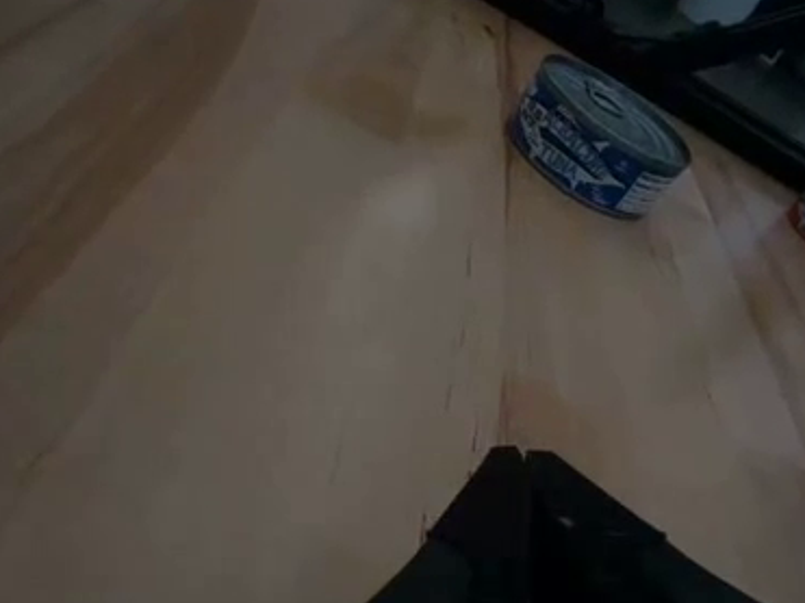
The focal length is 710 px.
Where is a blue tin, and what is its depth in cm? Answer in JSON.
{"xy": [602, 135], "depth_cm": 30.1}
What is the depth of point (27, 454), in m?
0.121
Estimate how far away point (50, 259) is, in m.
0.152
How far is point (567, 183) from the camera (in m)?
0.315
